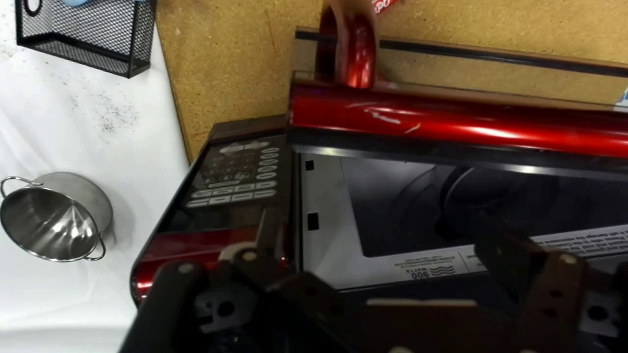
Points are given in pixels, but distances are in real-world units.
how far between pixel (259, 134) and pixel (544, 19)
Reply in plain English.
Best guess: 351 mm.

In the actual world, pixel (513, 76) is how far from pixel (522, 41)? Reply in plain English.
My estimate is 41 mm.

Depth estimate for pixel (431, 48), please. Reply in plain English.
Pixel (431, 48) sits about 425 mm away.

What's the depth of pixel (544, 19) in this frame? Reply in plain English.
Maybe 412 mm.

Next, the distance between pixel (431, 48) and pixel (342, 317). Reply in plain English.
Estimated: 411 mm.

Pixel (134, 30) further away than pixel (522, 41)? (Y/N)
N

At what distance from the camera does pixel (513, 76) appear? Reply in plain English.
Maybe 441 mm.

Give me the depth of pixel (259, 134). Reply in plain English.
The camera is 389 mm from pixel (259, 134).

